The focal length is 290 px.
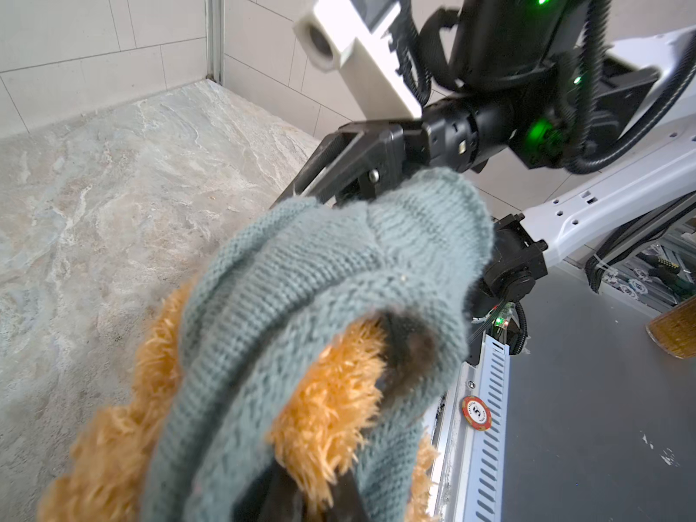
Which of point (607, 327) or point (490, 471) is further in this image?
point (607, 327)

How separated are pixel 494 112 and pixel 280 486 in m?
0.235

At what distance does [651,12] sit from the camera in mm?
512

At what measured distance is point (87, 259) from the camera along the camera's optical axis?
13.42 inches

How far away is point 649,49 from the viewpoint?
25.3 cm

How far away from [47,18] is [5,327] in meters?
0.478

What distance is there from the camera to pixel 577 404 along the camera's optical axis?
0.467m

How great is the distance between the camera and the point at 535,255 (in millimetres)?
378

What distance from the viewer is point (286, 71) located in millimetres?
737

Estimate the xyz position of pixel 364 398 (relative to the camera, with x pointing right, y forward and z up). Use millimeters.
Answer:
(4, 76, -34)

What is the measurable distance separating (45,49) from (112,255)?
38.1cm

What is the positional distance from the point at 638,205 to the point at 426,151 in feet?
1.030

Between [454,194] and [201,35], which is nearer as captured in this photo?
[454,194]

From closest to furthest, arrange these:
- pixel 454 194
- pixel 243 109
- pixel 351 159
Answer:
1. pixel 454 194
2. pixel 351 159
3. pixel 243 109

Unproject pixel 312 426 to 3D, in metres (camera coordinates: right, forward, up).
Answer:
(-0.008, 0.066, -0.036)

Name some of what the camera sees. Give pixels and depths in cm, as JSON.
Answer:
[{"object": "red chip", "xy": [475, 412], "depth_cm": 39.1}]

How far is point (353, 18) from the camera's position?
160mm

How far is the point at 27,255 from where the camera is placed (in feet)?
1.040
